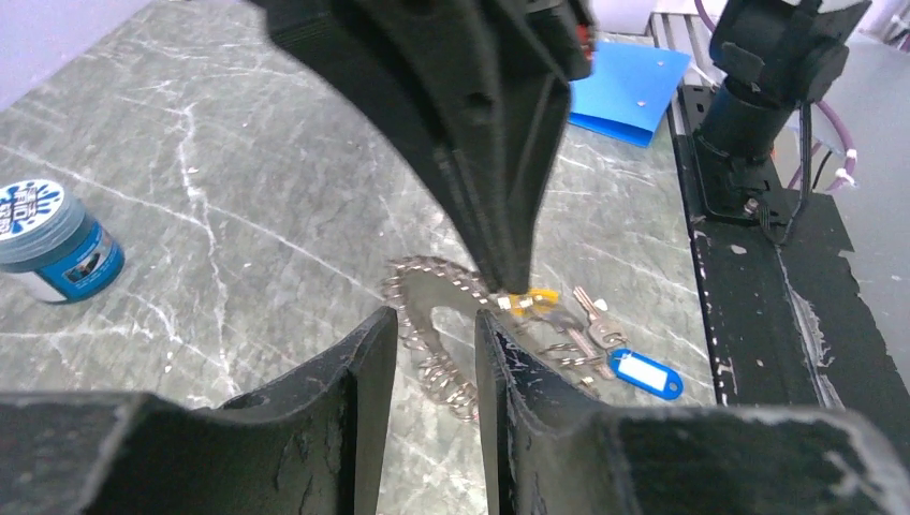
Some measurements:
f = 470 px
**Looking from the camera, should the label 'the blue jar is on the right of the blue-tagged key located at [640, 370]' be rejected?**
Yes.

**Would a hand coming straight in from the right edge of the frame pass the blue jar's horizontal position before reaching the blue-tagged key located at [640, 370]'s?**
No.

